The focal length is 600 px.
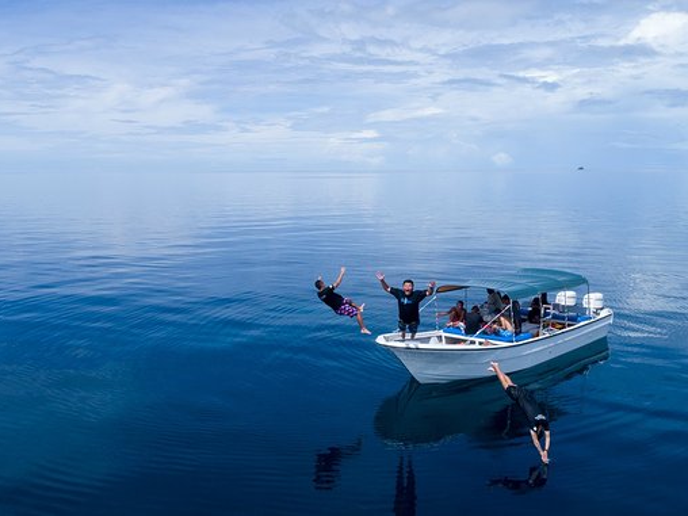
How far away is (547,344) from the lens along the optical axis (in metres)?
27.4

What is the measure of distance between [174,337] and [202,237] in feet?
128

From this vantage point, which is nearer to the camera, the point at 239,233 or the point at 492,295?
the point at 492,295

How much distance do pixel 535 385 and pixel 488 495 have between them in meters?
10.2

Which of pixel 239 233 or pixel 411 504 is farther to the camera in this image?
pixel 239 233

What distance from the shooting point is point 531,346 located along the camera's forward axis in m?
26.4

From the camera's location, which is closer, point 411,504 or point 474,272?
point 411,504

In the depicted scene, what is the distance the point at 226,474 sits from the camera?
17.4m

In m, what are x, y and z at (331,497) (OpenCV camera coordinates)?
(-0.37, 6.62, 16.56)

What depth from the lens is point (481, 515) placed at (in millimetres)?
15998

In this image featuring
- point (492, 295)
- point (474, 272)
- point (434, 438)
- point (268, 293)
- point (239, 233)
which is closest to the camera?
point (434, 438)

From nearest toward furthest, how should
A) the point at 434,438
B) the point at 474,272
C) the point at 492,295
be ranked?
the point at 434,438 < the point at 492,295 < the point at 474,272

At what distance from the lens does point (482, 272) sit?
48.7 m

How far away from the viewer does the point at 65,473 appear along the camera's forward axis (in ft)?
56.6

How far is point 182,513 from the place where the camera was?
50.9 ft

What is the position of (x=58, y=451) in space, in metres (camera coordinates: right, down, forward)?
(-9.02, 6.13, 18.40)

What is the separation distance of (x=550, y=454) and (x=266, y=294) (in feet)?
76.8

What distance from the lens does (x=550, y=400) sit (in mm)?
24311

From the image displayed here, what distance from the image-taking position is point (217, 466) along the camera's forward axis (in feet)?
58.4

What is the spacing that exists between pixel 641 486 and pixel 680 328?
18168 millimetres

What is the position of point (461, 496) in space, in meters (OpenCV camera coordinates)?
(3.23, 6.62, 16.92)

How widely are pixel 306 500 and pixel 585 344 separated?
18.8m

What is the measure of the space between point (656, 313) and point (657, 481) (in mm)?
20706
